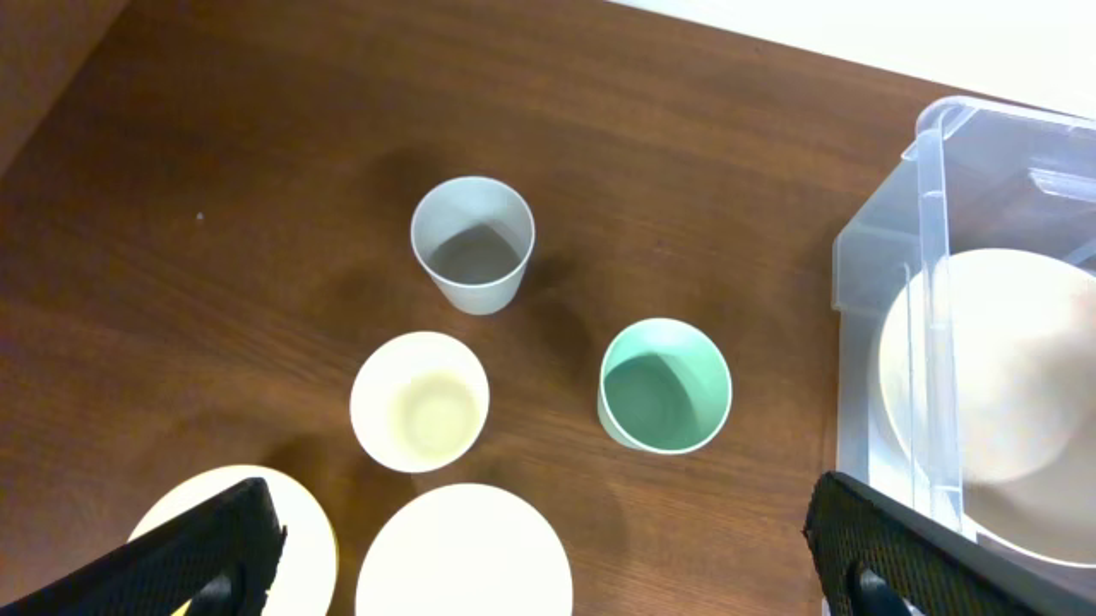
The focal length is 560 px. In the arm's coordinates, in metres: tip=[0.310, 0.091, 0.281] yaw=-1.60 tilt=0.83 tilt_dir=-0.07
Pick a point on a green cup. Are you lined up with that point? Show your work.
Green cup: pixel (663, 394)
Spot straight below the gripper: (529, 520)
Offset right in the image ≈ 0.094 m
Offset up in the image ≈ 0.084 m
Image right, in the arm's axes = (cos(yaw), sin(yaw)) = (cos(-1.60), sin(-1.60)) = (-0.029, -1.000)
Image up, in the arm's axes = (-sin(yaw), cos(yaw)) = (1.000, -0.029)
Move = offset right × image right + offset up × image up = 0.094 × (-0.029, -1.000) + 0.084 × (1.000, -0.029) = (0.081, -0.096) m
Goal = tip + move = (0.310, 0.091) + (0.081, -0.096) = (0.391, -0.005) m
Distance to move = √(0.081² + (-0.096)²) = 0.126 m
Lined up (within 0.02 m)? 0.126 ≥ 0.02, so no
